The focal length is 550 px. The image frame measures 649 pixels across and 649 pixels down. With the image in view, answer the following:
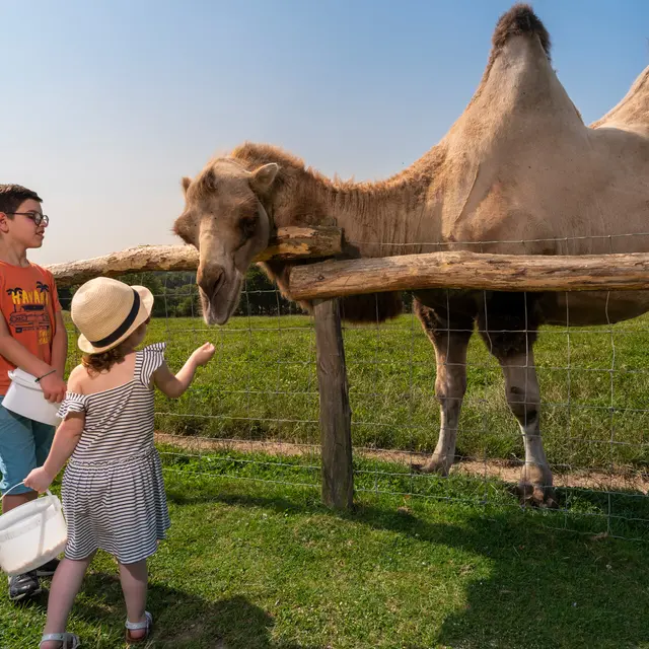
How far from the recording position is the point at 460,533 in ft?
11.8

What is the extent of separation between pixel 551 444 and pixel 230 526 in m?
2.95

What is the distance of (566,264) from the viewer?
3.15 meters

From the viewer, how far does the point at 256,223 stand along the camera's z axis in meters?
4.12

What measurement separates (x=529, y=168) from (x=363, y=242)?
1.40 m

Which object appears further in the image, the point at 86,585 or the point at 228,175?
the point at 228,175

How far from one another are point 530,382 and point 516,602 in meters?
1.75

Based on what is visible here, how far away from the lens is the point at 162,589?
10.1 feet

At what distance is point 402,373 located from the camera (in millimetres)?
7754

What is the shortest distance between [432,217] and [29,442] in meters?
3.22

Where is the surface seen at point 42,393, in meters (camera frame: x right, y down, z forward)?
(-1.47, 0.36, 2.87)

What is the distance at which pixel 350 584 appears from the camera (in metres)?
3.05

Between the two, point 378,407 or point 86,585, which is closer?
point 86,585

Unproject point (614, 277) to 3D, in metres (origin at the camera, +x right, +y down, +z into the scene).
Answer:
(1.62, -0.26, 3.08)

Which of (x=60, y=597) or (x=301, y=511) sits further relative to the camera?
(x=301, y=511)

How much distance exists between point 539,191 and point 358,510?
2739 millimetres

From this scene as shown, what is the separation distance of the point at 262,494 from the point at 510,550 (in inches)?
72.9

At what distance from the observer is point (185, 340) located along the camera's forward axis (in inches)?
476

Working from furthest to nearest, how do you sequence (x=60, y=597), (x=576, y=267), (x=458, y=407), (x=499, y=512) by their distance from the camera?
(x=458, y=407) → (x=499, y=512) → (x=576, y=267) → (x=60, y=597)

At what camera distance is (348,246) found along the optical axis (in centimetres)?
444

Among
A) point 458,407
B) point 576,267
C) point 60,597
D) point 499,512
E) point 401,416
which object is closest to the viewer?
point 60,597

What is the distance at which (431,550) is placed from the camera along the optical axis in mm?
3400

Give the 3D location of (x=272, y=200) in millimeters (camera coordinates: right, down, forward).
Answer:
(-416, -990, 4391)
